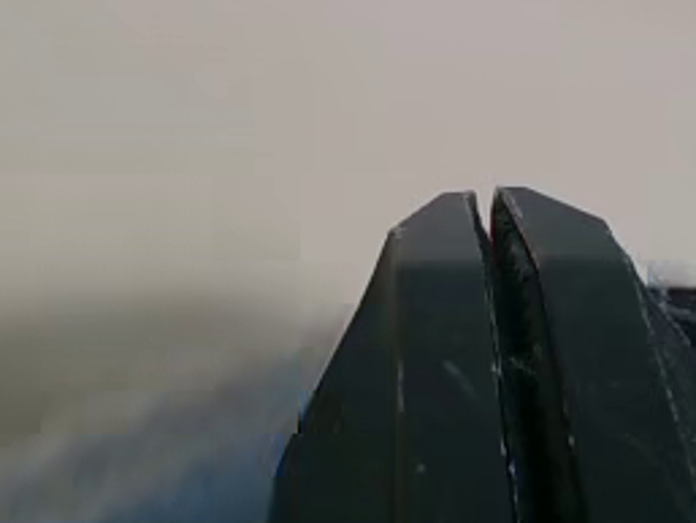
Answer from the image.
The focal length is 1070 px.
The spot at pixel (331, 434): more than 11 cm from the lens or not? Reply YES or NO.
NO
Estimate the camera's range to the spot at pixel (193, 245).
That's 19.0 cm.
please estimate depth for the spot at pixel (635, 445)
I'd say 6.5 cm.
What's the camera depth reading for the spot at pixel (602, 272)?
7.8 cm.
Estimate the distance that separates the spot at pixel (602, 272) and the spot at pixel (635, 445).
Estimated: 1.7 cm.
